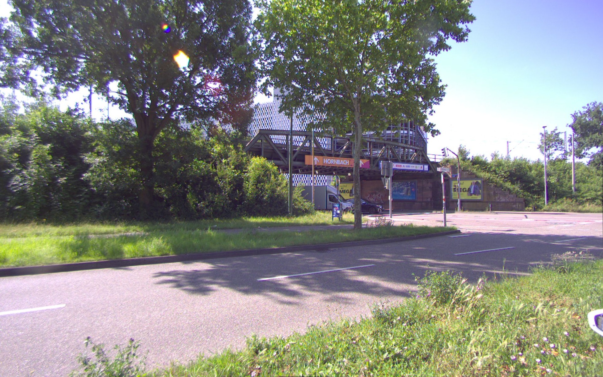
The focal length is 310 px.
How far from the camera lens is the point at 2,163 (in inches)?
697

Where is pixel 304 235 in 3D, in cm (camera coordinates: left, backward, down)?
(-4, -1126, 157)

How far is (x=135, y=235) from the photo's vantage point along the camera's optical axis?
10.2 meters

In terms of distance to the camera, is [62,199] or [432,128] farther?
[62,199]

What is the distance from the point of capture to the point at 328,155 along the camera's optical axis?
3548 centimetres

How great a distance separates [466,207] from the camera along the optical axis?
3478 cm

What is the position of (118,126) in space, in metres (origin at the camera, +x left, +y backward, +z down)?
(10.76, -17.98, -3.57)

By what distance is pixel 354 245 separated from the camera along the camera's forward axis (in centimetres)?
1051

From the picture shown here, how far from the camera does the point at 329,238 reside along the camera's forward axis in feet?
35.1

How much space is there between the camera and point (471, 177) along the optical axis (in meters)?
41.4

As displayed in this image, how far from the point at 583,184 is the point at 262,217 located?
45.1 meters

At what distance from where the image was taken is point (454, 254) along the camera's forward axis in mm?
8481

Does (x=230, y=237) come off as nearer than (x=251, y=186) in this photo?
Yes

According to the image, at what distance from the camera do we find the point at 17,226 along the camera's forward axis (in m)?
13.4

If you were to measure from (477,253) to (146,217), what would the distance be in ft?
56.9

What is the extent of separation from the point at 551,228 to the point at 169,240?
59.1 feet

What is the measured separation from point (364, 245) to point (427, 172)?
38828 mm

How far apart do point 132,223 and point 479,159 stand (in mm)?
44799

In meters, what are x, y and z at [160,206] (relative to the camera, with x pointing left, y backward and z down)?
(8.80, -19.02, 0.95)

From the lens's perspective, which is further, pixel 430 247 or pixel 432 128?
pixel 432 128

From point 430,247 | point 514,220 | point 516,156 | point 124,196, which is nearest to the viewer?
point 430,247

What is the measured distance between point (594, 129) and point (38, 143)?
77.1 meters

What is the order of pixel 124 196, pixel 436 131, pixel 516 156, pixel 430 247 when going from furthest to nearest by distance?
pixel 516 156 > pixel 124 196 > pixel 436 131 > pixel 430 247
